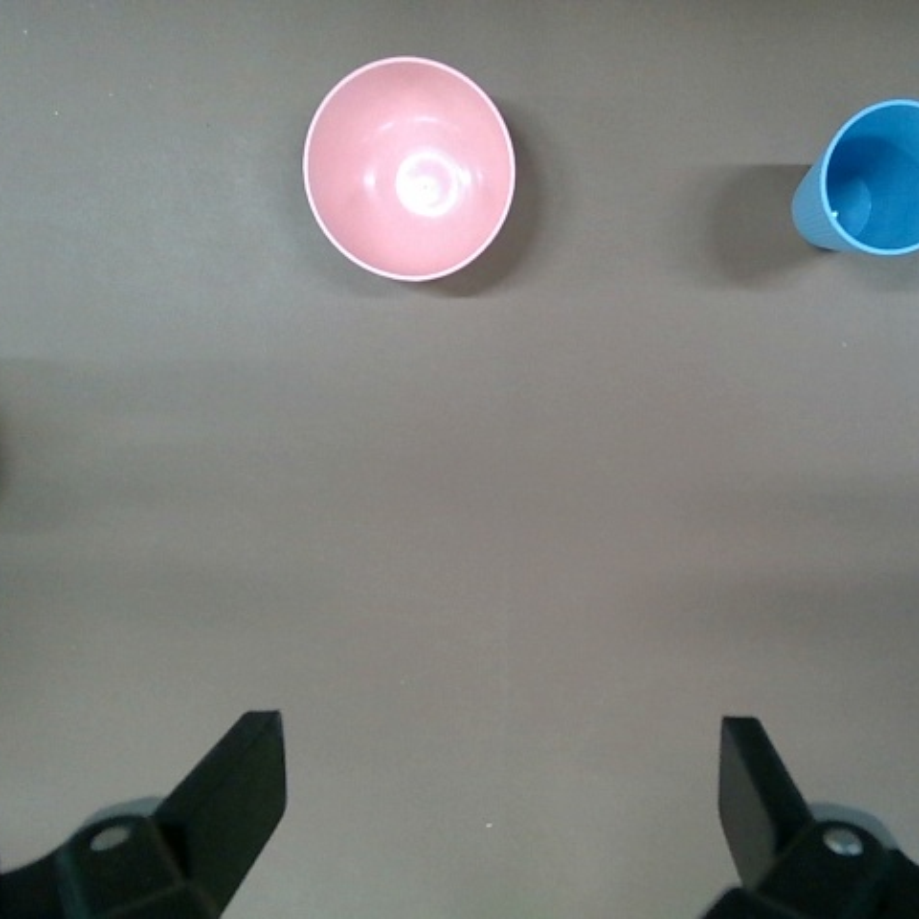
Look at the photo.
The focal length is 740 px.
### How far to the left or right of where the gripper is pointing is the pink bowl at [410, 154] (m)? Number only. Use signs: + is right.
-0.087

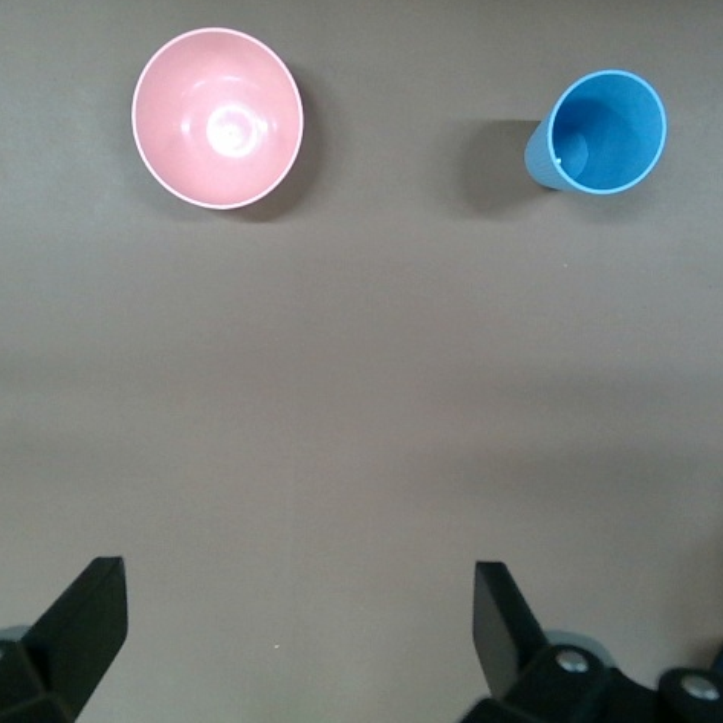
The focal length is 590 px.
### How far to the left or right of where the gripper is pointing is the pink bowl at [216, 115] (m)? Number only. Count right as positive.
-0.095

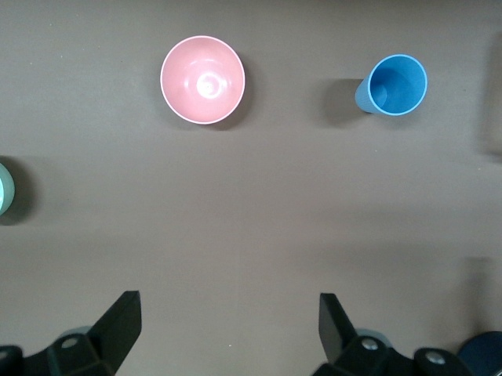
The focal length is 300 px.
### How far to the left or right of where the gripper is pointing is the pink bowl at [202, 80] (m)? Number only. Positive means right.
-0.072

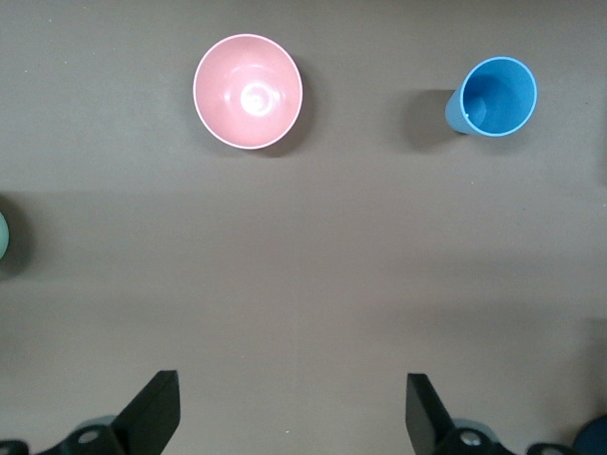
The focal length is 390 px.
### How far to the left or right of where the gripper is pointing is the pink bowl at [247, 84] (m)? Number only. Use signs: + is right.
-0.085

